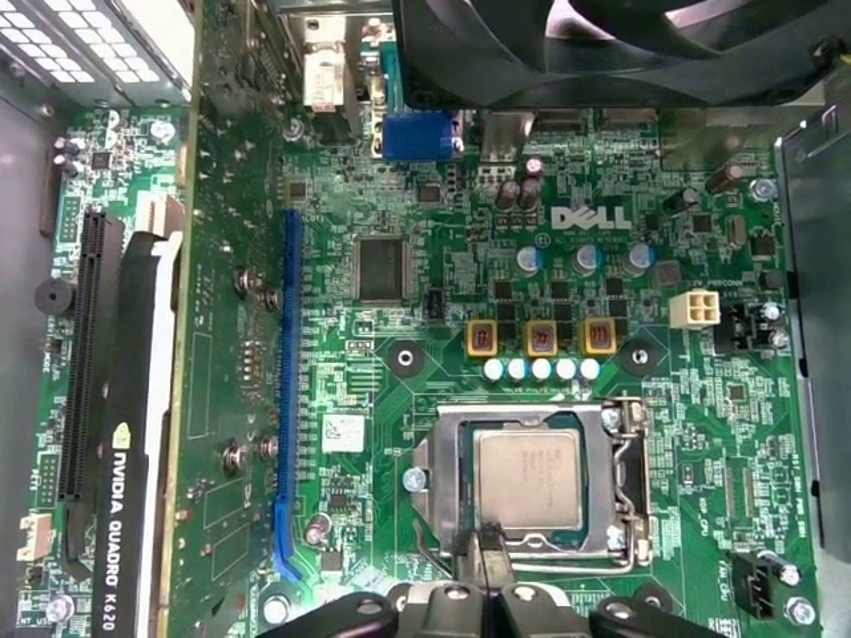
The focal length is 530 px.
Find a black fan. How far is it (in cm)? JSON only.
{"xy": [612, 55], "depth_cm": 11.8}
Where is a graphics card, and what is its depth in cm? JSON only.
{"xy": [126, 400], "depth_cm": 9.8}
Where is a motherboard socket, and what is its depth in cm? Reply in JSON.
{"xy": [432, 468], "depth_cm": 16.3}
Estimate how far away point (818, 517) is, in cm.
16.9
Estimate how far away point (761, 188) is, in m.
0.17
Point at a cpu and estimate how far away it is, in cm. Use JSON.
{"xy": [528, 485], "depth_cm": 15.9}
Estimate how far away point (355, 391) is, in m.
0.17
